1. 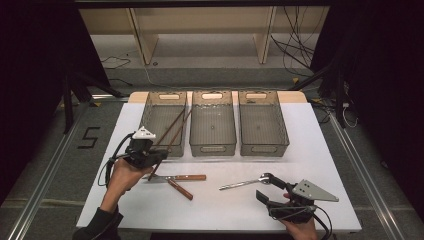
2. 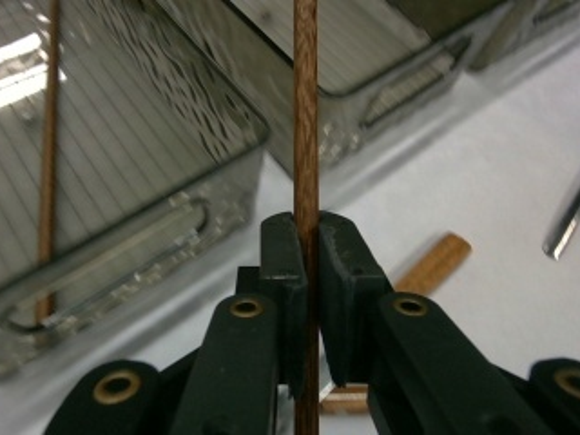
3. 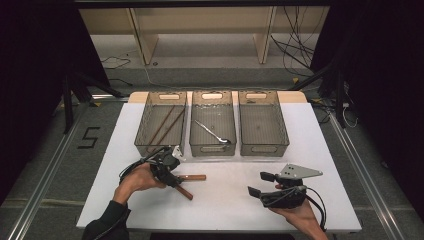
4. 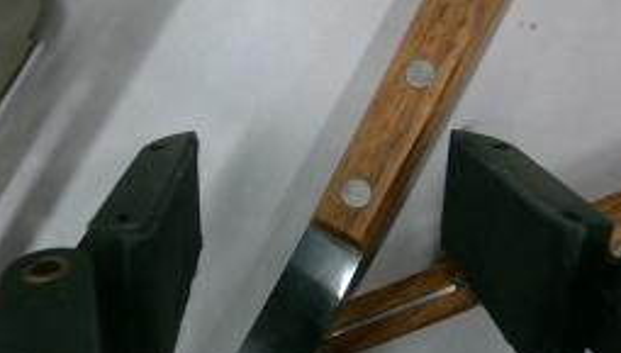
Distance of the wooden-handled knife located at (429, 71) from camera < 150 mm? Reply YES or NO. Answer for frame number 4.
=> YES
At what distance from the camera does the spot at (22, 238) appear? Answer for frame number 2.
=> 196 mm
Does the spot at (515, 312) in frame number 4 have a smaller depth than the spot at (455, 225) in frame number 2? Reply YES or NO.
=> YES
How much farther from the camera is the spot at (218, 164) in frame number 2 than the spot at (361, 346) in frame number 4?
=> 36 mm
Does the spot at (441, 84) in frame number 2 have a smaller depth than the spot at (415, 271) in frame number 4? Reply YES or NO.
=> NO
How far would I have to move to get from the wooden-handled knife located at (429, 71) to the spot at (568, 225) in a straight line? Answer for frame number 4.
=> 49 mm
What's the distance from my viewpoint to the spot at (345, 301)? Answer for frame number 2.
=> 76 mm
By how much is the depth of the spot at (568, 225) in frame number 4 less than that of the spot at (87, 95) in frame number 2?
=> 174 mm
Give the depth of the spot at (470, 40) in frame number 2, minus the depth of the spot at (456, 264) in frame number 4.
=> 116 mm
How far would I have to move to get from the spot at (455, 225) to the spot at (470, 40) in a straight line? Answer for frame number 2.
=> 106 mm
